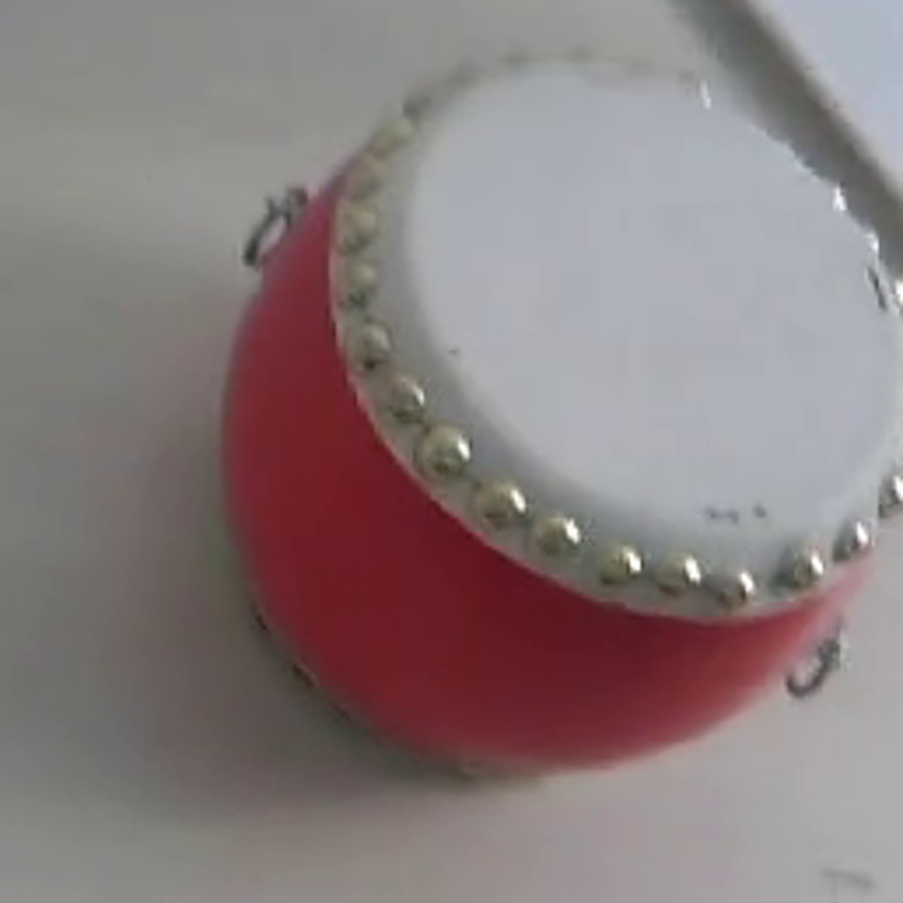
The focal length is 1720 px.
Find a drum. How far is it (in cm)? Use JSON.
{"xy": [579, 397], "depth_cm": 30.7}
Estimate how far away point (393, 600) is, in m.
0.327
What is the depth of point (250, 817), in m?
0.372
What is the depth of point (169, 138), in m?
0.448
